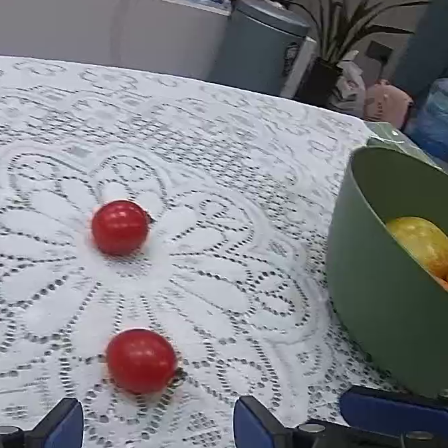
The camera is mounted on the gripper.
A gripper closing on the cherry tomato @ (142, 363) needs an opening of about 2.9 centimetres.
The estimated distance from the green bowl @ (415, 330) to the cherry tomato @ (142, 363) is 13.6 centimetres.
